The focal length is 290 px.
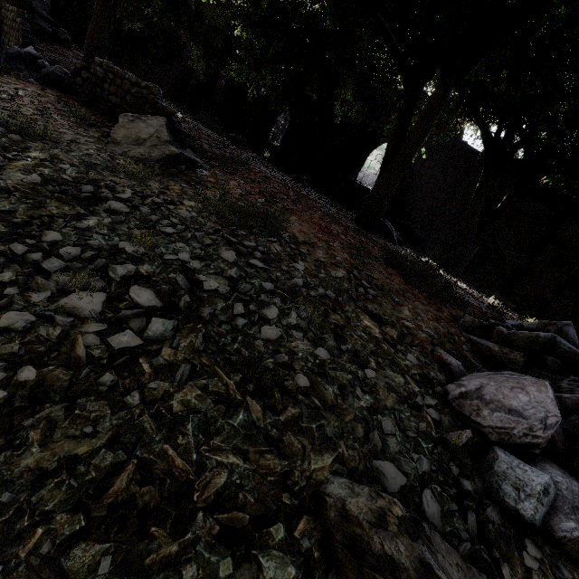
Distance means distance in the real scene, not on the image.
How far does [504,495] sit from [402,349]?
1440mm

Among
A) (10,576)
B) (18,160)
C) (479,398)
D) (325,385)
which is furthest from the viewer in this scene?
(18,160)

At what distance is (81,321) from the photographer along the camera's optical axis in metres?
2.02

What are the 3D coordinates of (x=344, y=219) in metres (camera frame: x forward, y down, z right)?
(6.57, -1.59, 1.24)

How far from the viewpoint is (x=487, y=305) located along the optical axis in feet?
18.8

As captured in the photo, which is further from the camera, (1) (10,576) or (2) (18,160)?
(2) (18,160)

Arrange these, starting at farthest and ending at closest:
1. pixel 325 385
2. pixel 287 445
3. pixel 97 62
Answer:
pixel 97 62 → pixel 325 385 → pixel 287 445

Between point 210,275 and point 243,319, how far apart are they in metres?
0.71

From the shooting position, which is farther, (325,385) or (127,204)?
(127,204)

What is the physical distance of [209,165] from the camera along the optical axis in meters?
5.70

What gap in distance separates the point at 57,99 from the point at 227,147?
3612 mm

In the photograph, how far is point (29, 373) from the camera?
1.62m

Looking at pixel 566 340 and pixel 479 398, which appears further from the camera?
pixel 566 340

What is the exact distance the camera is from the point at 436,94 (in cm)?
600

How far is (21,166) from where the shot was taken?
329 cm

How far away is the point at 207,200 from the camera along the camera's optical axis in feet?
14.2

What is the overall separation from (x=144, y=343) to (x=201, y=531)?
1.19 metres

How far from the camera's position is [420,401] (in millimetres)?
2678

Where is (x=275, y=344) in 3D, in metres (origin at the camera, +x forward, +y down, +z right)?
(2.57, 0.49, -0.12)

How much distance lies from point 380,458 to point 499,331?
3.03 meters

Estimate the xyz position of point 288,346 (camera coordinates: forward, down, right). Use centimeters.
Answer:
(260, 52, -1)

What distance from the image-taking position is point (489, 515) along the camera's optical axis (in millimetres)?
2023

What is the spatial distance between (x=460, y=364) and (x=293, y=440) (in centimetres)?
240
